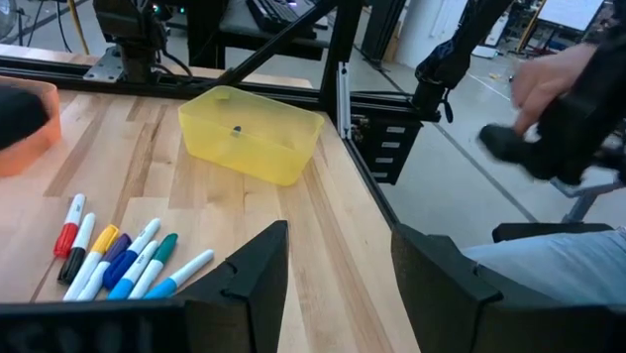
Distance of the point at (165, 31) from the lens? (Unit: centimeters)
57.0 cm.
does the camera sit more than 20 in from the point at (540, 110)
No.
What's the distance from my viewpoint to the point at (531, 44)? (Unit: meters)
4.807 m.
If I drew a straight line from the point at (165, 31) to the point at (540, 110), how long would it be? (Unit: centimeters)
58.4 cm.
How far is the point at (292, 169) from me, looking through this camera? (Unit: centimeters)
44.6 cm.
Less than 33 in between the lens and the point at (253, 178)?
Yes.
